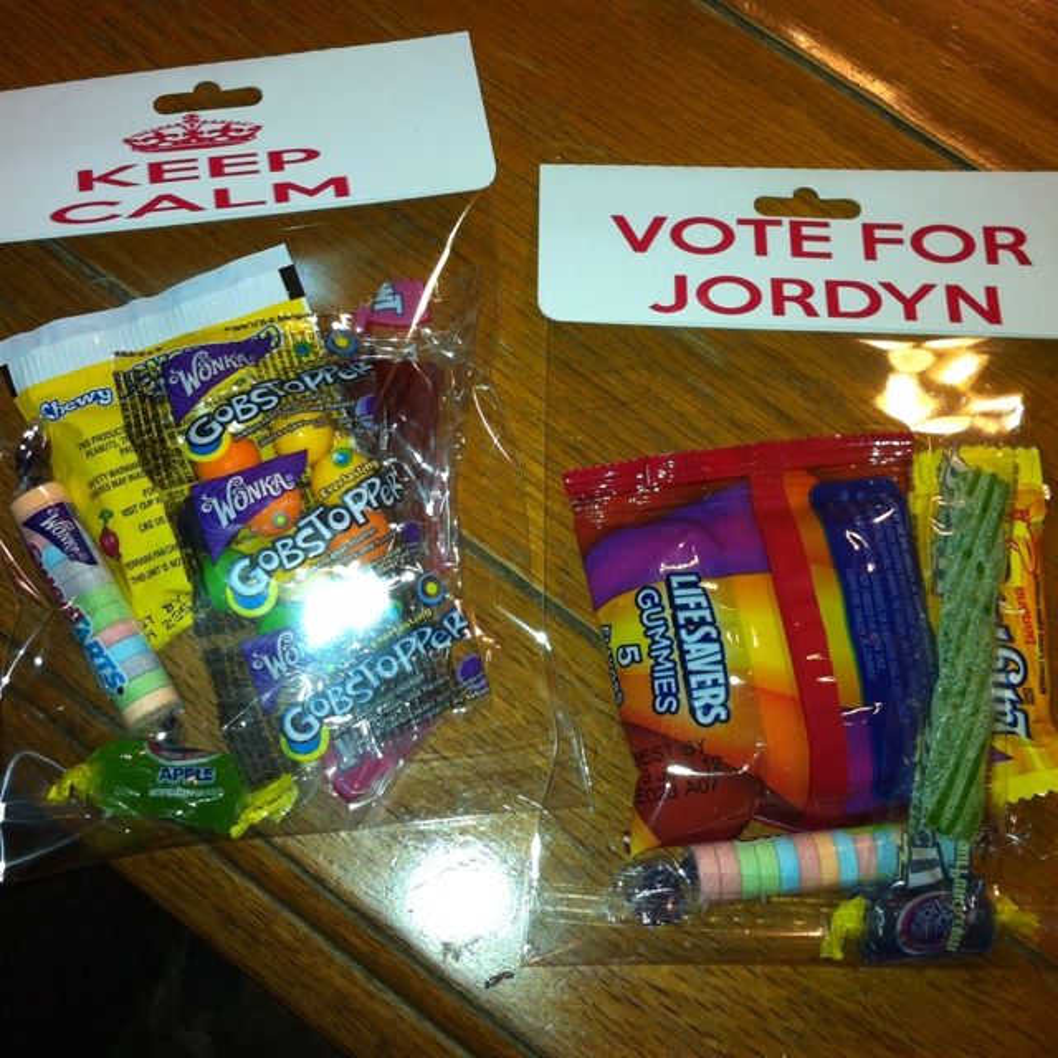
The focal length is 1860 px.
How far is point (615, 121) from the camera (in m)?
0.419
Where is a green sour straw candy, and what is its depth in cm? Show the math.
Location: (964, 660)
Opposite edges: (948, 832), (984, 471)
Size in the image = sqrt((984 - 948)^2 + (832 - 471)^2) = 363 px
Real size: about 7.0 cm
Depth = focal length * real size / size in the image = 1860 * 7.0 / 363 = 35.9 cm
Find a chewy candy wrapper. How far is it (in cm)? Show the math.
Location: (951, 731)
Opposite edges: (921, 954), (986, 453)
Size in the image = sqrt((986 - 921)^2 + (954 - 453)^2) = 505 px
Real size: about 9.8 cm
Depth = focal length * real size / size in the image = 1860 * 9.8 / 505 = 36.1 cm
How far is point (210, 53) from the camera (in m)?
0.422
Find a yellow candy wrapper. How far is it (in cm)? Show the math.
Location: (103, 428)
Opposite edges: (149, 640), (166, 293)
Size in the image = sqrt((166 - 149)^2 + (640 - 293)^2) = 347 px
Real size: about 7.2 cm
Depth = focal length * real size / size in the image = 1860 * 7.2 / 347 = 38.6 cm
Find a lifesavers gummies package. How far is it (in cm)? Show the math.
Location: (761, 630)
Opposite edges: (741, 448), (787, 825)
Size in the image = sqrt((787 - 741)^2 + (825 - 448)^2) = 380 px
Real size: about 7.5 cm
Depth = focal length * real size / size in the image = 1860 * 7.5 / 380 = 36.7 cm
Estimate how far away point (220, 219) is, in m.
0.406
